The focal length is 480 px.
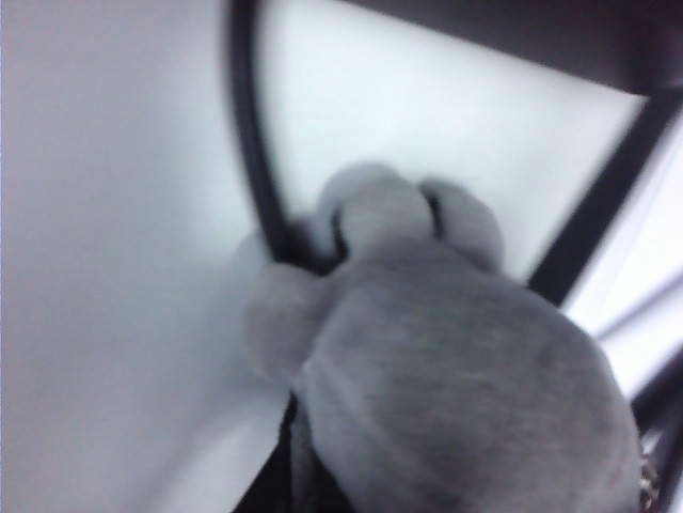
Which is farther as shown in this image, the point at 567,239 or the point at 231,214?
the point at 567,239

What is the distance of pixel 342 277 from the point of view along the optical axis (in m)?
0.094

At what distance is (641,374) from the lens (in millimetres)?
143

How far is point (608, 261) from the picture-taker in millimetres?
133

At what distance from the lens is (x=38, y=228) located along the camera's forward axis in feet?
0.324

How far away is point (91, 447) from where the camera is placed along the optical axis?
0.361 ft

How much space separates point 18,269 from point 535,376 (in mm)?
100

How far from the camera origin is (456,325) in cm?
7.7

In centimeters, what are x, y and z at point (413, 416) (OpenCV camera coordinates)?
(0.9, 2.3, 6.8)

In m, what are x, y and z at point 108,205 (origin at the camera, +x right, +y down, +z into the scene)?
(-0.050, -0.010, 0.101)

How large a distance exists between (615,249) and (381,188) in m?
0.070

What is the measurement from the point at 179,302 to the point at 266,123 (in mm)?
44

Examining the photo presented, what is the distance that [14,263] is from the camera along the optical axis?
0.099m

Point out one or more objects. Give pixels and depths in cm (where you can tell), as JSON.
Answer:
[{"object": "black cable", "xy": [251, 160]}, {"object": "tilting octopus", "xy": [448, 374], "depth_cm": 7.1}]

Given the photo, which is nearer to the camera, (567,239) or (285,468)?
(285,468)

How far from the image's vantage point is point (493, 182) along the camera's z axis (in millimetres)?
121

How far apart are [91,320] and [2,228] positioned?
2.5 centimetres
